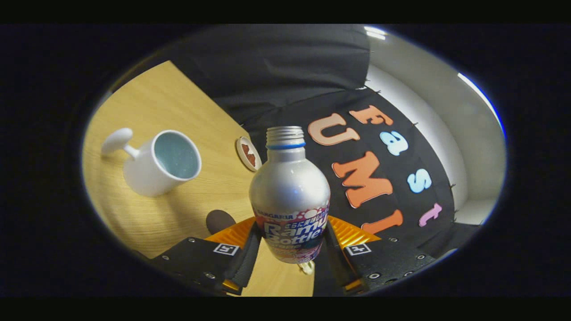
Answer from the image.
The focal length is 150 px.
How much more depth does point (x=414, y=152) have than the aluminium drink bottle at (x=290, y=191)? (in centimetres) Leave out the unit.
72.1

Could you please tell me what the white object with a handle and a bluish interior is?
It is a mug.

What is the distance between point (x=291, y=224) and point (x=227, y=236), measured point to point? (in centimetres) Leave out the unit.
5.1

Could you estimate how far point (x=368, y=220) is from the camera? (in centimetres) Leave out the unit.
75.7

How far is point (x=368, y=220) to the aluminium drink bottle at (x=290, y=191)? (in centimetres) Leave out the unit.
90.4

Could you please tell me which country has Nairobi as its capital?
Kenya

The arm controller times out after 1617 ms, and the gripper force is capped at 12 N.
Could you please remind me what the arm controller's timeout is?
1617 ms

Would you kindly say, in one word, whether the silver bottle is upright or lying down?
Upright

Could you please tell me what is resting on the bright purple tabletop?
The tabletop is light wood-coloured, not purple.

